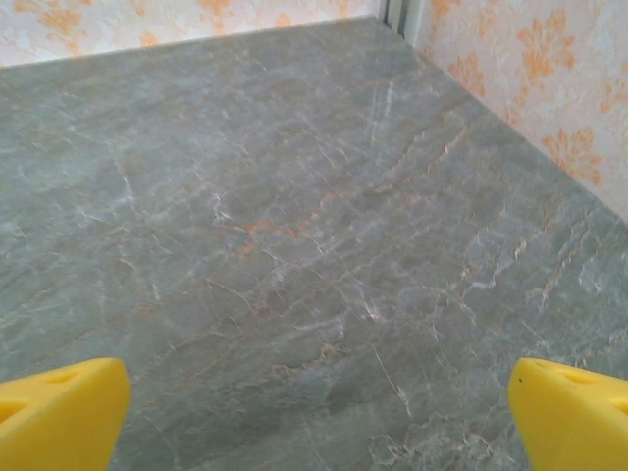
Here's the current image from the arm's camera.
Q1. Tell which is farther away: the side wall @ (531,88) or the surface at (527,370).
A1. side wall @ (531,88)

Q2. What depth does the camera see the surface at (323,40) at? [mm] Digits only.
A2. 380

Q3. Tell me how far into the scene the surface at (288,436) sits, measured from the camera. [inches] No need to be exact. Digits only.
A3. 6

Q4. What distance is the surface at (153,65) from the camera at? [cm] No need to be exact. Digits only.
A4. 34

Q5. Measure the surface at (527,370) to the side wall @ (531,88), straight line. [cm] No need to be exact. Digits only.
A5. 31

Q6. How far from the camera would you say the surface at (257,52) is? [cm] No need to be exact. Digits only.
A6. 36

